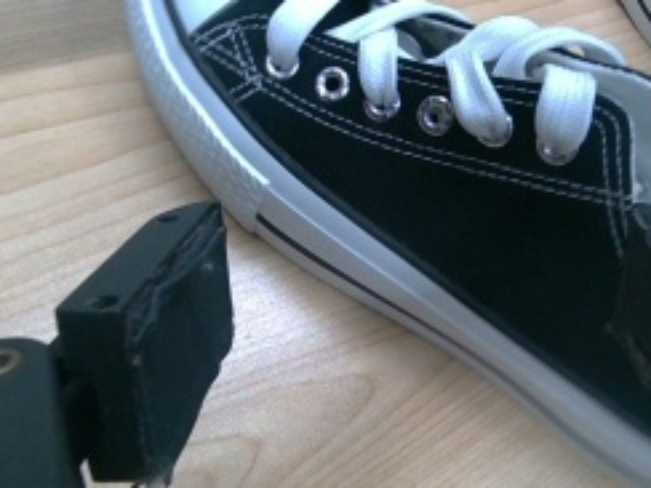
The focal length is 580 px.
The camera depth at point (x=145, y=430) is 8 centimetres.
Point (x=206, y=270) has a depth from the camera of 10 centimetres.
Relative to the camera, point (x=566, y=76) sits at a depth of 13 centimetres.
The camera's distance to point (x=286, y=28) comes out to 16 centimetres.
Looking through the camera, point (x=372, y=393) is about 17 centimetres away.
